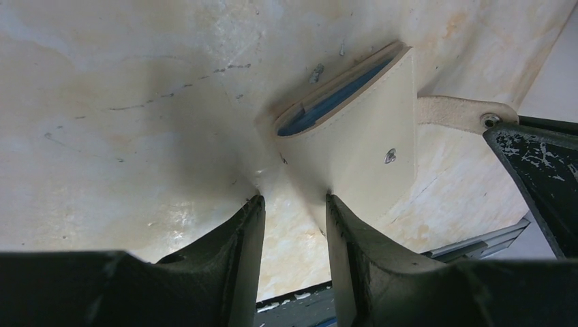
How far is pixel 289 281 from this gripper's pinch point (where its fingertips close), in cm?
9.7

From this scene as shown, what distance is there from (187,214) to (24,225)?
2.16 inches

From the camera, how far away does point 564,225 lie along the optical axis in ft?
0.457

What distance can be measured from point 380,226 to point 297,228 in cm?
9.4

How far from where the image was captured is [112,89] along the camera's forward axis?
90 mm

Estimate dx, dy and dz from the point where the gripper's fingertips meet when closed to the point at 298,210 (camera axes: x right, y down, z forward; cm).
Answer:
(0.3, 0.9, 2.5)

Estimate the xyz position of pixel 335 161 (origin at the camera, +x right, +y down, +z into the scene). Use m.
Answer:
(0.019, -0.001, 0.136)

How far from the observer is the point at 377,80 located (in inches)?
4.76

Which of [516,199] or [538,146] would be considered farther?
[516,199]

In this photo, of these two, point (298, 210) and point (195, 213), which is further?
point (298, 210)

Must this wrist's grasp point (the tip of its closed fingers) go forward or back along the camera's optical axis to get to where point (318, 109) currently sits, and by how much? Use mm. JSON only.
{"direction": "back", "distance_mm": 20}

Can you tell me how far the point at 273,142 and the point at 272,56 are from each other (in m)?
0.039

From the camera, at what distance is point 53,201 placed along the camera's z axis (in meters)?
0.099

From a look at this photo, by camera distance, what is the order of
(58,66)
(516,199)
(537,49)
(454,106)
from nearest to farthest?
1. (58,66)
2. (454,106)
3. (537,49)
4. (516,199)

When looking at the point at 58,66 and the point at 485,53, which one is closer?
the point at 58,66

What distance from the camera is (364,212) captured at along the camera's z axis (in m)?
0.180

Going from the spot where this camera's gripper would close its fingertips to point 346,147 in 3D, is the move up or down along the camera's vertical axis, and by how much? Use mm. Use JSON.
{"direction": "up", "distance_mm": 27}

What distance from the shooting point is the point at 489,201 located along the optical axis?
0.370m

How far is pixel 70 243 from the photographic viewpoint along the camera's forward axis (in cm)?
11.1

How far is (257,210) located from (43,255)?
0.291ft

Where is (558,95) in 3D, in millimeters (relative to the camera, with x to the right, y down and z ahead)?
(206, -53, 226)

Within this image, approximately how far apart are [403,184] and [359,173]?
4.6cm

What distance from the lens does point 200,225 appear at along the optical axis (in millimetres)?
141

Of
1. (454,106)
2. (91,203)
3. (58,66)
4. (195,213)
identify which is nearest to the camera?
(58,66)

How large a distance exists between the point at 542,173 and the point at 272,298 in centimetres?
18.5

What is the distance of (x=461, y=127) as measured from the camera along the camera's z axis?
0.538ft

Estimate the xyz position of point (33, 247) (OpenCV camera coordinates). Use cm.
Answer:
(-9.4, 3.0, 10.5)
